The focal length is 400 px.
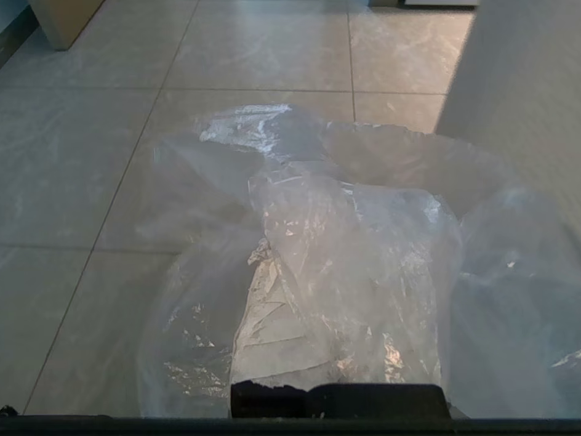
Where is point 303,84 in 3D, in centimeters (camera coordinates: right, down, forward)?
(4.0, -42.2, 127.1)

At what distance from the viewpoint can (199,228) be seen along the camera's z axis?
0.93m

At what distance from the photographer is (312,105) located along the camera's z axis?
120.1 centimetres

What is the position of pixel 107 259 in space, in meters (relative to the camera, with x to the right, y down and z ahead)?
(-0.408, 0.092, 0.877)

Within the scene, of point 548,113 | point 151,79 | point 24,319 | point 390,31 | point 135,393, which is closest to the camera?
point 548,113

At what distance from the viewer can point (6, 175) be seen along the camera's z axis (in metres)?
1.04

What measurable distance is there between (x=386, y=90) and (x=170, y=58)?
742mm

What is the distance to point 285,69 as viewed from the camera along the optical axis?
132.2cm

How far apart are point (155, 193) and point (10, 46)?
3.114 feet

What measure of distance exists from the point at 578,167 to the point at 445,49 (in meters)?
1.29

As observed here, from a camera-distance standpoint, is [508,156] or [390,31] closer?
[508,156]

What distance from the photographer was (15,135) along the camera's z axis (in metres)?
1.14

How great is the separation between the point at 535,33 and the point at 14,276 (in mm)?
998

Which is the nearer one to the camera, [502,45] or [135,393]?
[502,45]

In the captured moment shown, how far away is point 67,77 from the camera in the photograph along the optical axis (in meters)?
1.31

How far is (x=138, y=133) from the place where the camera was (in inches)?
44.60

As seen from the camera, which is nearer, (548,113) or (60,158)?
(548,113)

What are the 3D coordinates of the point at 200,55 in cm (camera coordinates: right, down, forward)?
(-31.4, -56.6, 138.3)

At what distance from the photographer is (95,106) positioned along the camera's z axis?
121.7cm

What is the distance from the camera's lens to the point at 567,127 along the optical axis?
278 mm

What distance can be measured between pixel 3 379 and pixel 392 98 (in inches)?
46.35

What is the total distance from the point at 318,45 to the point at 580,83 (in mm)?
1260

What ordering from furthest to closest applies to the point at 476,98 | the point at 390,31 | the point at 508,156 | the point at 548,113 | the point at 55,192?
the point at 390,31 → the point at 55,192 → the point at 476,98 → the point at 508,156 → the point at 548,113
